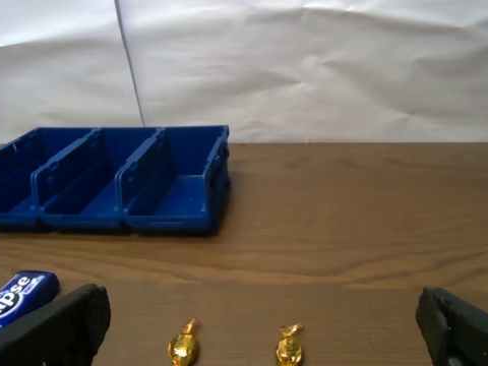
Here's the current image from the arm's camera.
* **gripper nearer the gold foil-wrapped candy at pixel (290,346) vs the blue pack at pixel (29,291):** the gold foil-wrapped candy
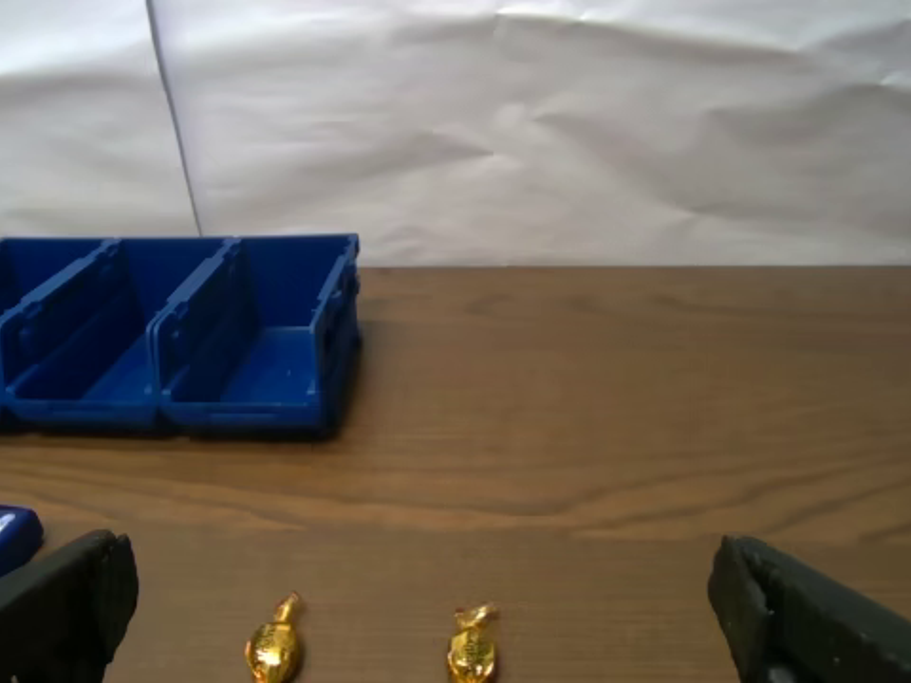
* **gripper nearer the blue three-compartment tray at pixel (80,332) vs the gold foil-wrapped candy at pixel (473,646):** the gold foil-wrapped candy
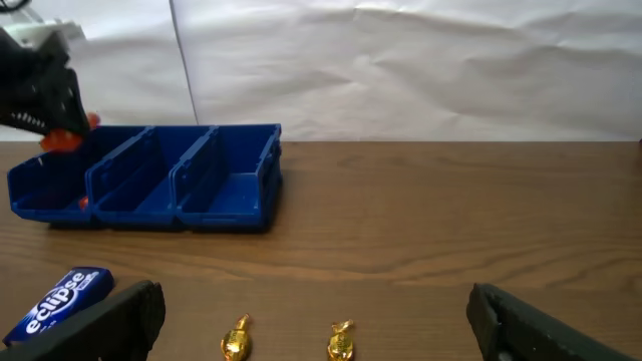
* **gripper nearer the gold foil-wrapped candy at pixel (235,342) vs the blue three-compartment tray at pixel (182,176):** the gold foil-wrapped candy
